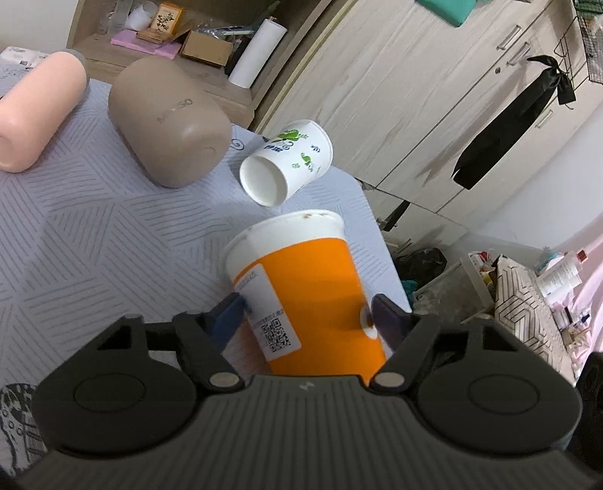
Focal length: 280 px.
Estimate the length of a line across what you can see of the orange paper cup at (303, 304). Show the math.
Real span ≈ 6.2 cm
Edges: (249, 322), (362, 286)
Span in the image = √((362 - 249)² + (322 - 286)²) = 119 px
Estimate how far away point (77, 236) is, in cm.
14.0
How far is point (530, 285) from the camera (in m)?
0.553
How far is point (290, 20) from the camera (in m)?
0.517
